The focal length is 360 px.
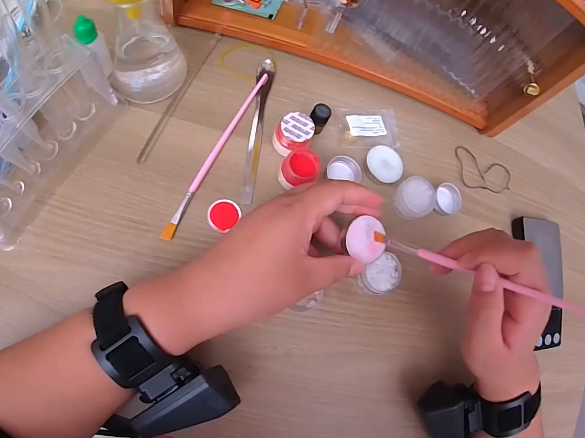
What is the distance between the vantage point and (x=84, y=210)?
0.241m

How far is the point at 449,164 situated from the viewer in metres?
0.320

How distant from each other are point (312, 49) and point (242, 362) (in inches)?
10.62

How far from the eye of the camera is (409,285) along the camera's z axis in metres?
0.281

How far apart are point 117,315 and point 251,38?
266 mm

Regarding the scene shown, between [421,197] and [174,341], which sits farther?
[421,197]

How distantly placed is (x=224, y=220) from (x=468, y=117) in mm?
264

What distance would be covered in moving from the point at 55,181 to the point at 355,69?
28.1cm

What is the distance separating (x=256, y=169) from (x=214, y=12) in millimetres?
167

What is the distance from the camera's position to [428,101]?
1.033 feet

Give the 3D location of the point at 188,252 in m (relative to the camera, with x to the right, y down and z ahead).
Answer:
(-0.076, 0.025, 0.252)

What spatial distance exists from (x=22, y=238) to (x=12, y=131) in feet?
0.326

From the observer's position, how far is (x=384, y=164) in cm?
29.6

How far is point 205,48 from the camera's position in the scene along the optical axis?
0.966ft

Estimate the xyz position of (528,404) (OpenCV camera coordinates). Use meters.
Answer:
(0.174, 0.139, 0.192)

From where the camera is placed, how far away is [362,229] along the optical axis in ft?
0.814

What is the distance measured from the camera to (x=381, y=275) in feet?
0.870

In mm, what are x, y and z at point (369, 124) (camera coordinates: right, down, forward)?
(70, -86, 309)

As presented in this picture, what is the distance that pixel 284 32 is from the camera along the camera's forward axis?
29.9 cm
